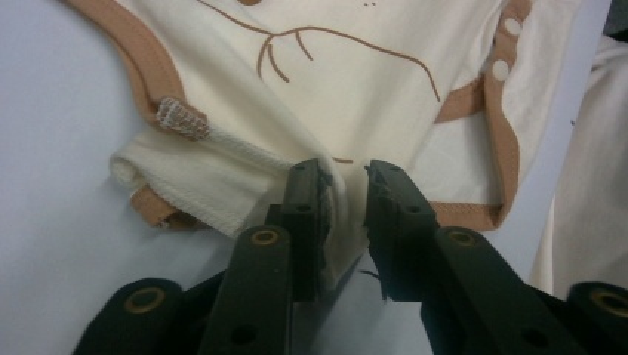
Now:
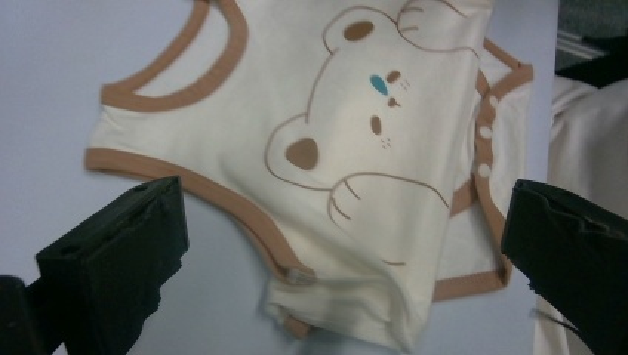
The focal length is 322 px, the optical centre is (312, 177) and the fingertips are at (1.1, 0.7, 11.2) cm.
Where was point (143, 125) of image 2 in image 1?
out of view
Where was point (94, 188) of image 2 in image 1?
out of view
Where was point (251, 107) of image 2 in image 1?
out of view
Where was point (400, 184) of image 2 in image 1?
[377, 55]
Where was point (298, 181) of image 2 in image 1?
[223, 8]
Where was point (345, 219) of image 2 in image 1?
[280, 79]
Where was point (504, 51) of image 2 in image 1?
out of view
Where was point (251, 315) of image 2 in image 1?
[96, 187]
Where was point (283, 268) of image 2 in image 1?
[156, 103]
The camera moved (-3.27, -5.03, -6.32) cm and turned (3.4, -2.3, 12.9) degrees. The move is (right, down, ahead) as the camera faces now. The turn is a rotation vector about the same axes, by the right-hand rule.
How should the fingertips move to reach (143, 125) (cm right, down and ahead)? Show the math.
Match in image 1: out of view, so can't triangulate
Depth by eye ≈ 20.3 cm
Right of the camera = (x − centre x) × depth / focal length = (143 − 312) × 20.3 / 322 = -10.7 cm
Down from the camera = (y − centre y) × depth / focal length = (125 − 177) × 20.3 / 322 = -3.3 cm
From the fingertips = (right, down, depth) − fingertips = (-10.7, -3.3, 20.3) − (1.1, 0.7, 11.2) = (-11.8, -4.0, 9.1) cm
Would closing now pinch that exact spot? no
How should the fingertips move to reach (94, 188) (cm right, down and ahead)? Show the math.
Match in image 1: out of view, so can't triangulate
Depth by eye ≈ 18.5 cm
Right of the camera ≈ -12.7 cm
Down from the camera ≈ 0.7 cm
From the fingertips = (right, down, depth) − fingertips = (-12.7, 0.7, 18.5) − (1.1, 0.7, 11.2) = (-13.8, 0.0, 7.3) cm
Would closing now pinch that exact spot? no
